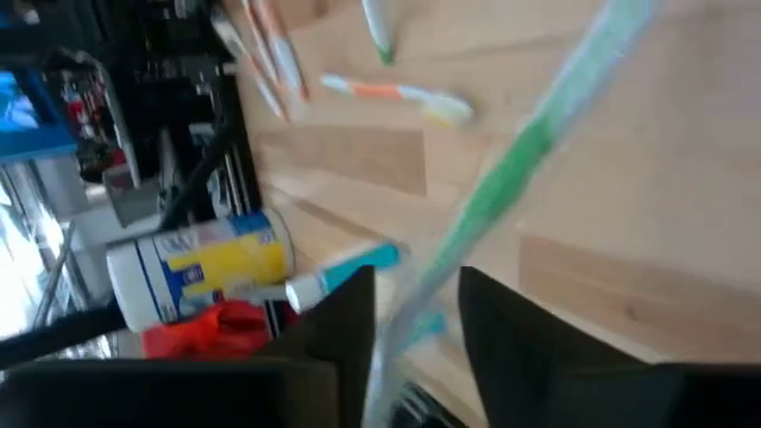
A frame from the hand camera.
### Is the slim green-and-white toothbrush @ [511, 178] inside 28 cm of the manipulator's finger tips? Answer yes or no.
Yes

